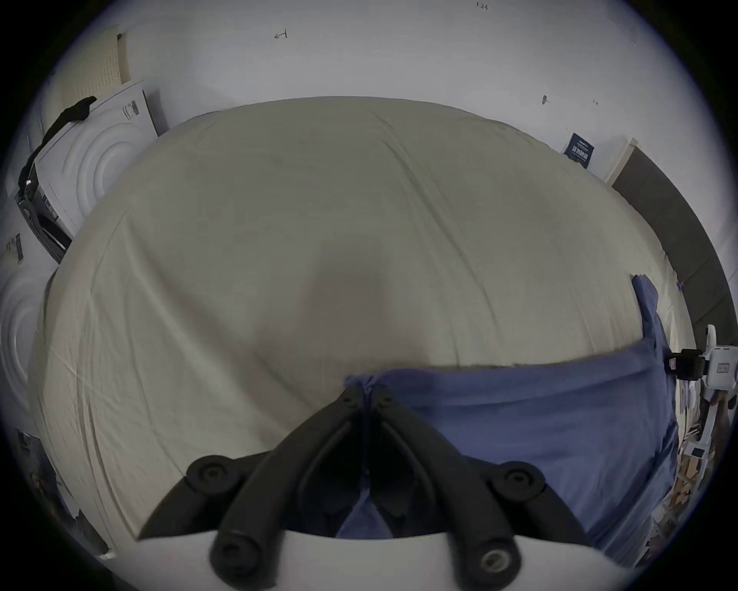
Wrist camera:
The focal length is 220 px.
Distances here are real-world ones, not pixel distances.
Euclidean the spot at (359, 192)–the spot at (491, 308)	15.5 cm
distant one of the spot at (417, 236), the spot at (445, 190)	the spot at (445, 190)
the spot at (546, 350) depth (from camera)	13.0 cm
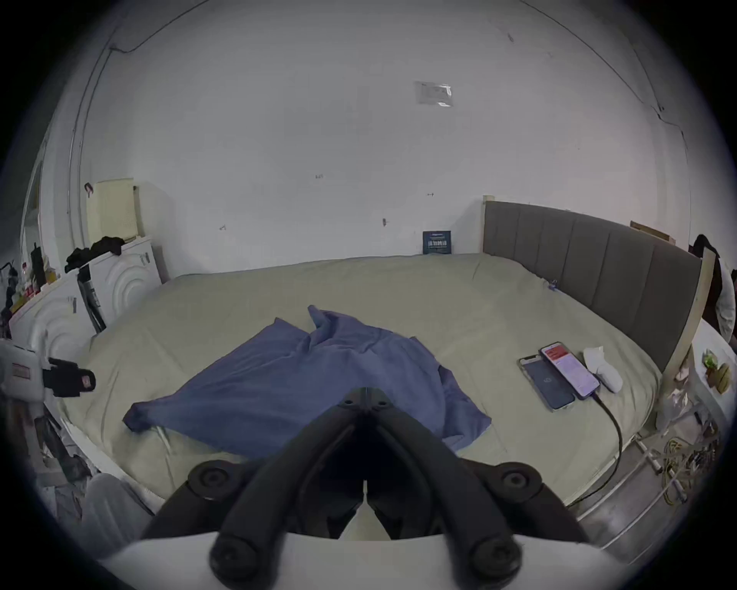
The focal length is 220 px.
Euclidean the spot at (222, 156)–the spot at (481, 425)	161.3 cm
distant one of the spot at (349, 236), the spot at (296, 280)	the spot at (349, 236)
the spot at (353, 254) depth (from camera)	125.2 cm
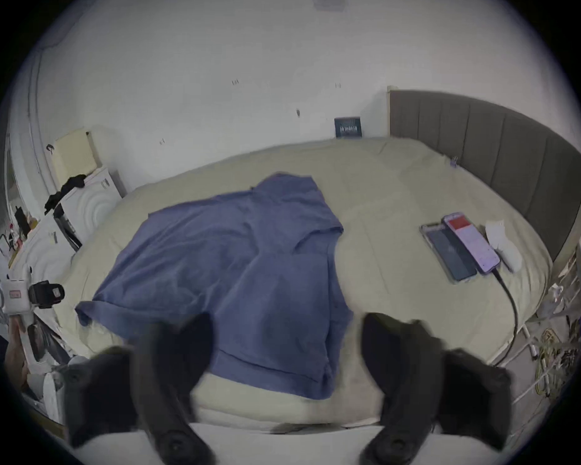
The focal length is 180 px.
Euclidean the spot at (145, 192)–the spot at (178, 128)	49.8 cm
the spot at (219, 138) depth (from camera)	102.6 cm
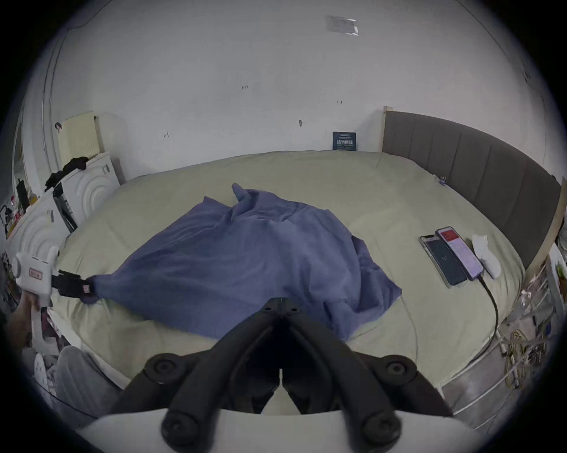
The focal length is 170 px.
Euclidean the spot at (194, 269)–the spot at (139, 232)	30.6 cm
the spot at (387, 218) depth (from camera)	36.8 cm
